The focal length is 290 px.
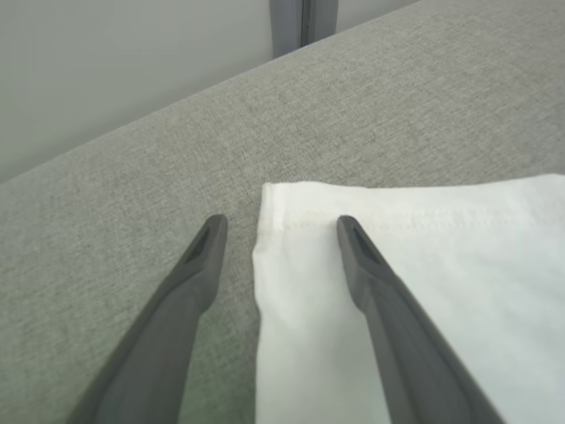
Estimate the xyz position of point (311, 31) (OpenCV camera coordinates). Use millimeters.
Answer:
(43, -268, 415)

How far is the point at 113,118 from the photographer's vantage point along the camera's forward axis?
42.0cm

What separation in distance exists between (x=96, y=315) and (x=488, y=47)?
0.208m

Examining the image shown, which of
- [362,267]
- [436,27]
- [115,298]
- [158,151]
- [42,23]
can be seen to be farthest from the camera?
[42,23]

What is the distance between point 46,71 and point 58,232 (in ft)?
1.087

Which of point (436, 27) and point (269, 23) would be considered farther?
point (269, 23)

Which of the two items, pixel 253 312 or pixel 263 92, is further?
pixel 263 92

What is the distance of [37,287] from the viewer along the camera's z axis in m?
0.105

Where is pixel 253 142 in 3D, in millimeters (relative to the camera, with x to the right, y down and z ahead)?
(-13, -30, 124)

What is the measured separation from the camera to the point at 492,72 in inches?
5.03

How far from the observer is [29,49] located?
29.9cm

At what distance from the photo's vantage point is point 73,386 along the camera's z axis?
0.090 metres

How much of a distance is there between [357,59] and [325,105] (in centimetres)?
3.6

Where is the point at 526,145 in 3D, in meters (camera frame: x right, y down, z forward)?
(0.097, -0.026, 0.109)

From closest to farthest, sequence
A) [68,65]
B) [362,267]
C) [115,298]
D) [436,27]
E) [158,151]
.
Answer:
[362,267]
[115,298]
[158,151]
[436,27]
[68,65]

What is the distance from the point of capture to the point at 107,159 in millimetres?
131

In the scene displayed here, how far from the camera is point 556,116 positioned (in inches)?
4.45

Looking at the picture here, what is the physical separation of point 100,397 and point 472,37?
202 mm

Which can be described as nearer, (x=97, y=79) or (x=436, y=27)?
(x=436, y=27)

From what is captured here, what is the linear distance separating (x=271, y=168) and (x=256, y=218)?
0.023 meters

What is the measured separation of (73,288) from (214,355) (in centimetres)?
5.8

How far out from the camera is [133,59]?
1.169 feet

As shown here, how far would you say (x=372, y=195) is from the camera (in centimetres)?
10.8
